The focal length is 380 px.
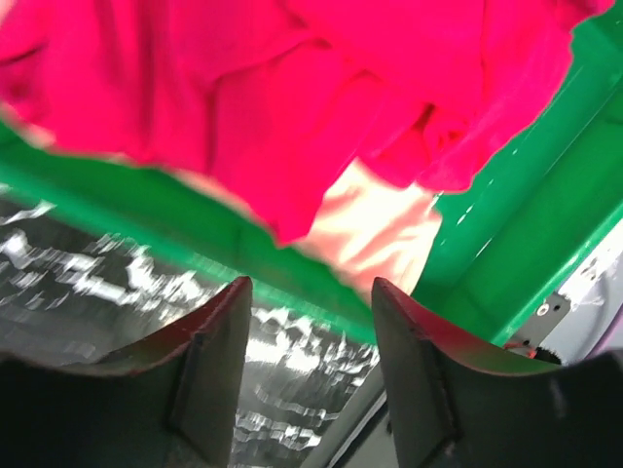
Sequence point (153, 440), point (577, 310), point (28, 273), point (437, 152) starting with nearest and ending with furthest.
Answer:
point (153, 440) → point (437, 152) → point (28, 273) → point (577, 310)

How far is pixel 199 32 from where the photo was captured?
0.15 meters

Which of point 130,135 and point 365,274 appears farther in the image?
point 365,274

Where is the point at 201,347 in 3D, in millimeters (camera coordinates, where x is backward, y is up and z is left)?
(-84, -24, 25)

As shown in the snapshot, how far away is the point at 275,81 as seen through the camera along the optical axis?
0.551 feet

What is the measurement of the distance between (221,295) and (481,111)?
0.487 ft

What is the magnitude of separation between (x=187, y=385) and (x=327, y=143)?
0.460ft

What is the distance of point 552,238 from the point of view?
249 mm

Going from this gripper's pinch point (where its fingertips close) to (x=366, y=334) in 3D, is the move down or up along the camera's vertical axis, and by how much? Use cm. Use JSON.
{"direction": "down", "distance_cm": 4.1}

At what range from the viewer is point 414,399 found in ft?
0.29

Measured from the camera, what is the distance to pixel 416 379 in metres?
0.09

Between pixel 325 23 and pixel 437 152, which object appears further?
pixel 437 152

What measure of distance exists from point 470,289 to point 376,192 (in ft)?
0.40

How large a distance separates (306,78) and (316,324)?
0.20 m

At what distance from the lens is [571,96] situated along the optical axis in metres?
0.25

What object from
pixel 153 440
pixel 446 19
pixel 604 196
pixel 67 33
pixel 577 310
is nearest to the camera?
pixel 153 440

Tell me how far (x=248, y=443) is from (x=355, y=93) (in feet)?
1.08

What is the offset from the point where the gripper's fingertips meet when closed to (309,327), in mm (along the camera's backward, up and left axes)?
(-160, -52, 3)

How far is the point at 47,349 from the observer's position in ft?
0.94

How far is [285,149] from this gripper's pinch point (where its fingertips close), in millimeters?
70

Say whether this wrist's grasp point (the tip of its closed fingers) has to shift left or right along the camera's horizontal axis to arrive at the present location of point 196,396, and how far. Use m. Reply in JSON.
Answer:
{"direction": "left", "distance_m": 0.023}

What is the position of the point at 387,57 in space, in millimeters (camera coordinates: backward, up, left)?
(-169, 81, -32)

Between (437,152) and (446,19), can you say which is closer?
(446,19)

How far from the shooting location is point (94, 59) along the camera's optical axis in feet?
0.50

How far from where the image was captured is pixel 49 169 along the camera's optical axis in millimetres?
179

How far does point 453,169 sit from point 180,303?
211mm

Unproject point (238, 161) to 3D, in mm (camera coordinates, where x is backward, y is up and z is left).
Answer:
(-177, 36, 36)
